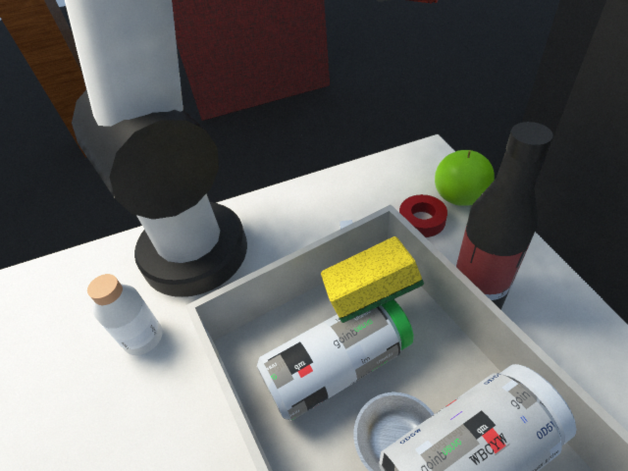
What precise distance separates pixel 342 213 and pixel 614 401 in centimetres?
37.4

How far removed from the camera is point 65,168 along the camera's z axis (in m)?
2.322

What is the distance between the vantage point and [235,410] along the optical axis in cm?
37.2

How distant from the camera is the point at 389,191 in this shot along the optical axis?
641 mm

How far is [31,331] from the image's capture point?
0.535 metres

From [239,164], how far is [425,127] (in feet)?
3.236

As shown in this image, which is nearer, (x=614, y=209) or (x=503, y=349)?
(x=503, y=349)

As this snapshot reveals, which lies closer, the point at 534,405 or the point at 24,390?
the point at 534,405

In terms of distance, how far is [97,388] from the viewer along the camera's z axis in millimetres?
477

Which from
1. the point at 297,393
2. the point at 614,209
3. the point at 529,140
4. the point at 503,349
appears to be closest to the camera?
the point at 529,140

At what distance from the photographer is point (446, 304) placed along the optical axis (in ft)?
1.596

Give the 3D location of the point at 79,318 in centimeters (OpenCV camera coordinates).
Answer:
(-29.2, 10.3, 54.1)

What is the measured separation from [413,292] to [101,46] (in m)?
0.403

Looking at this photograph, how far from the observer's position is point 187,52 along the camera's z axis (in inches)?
87.24

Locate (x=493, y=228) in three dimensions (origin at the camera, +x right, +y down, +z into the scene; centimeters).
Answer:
(16.0, -0.7, 38.9)

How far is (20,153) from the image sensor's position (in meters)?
2.453

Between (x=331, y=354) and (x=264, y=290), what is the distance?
0.119 meters
